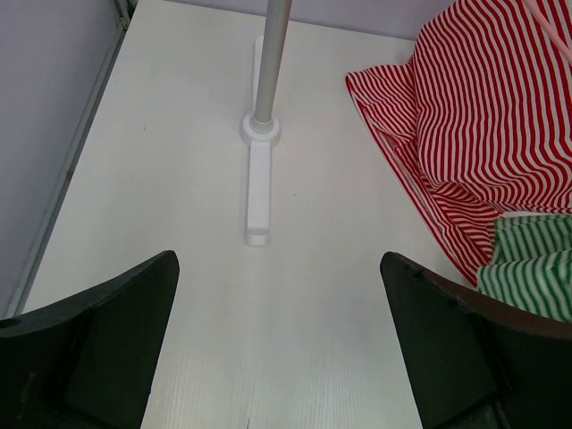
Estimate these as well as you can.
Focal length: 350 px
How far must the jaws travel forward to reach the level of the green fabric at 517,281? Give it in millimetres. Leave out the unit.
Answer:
122
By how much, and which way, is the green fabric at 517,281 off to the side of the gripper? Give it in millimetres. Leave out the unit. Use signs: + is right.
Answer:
266
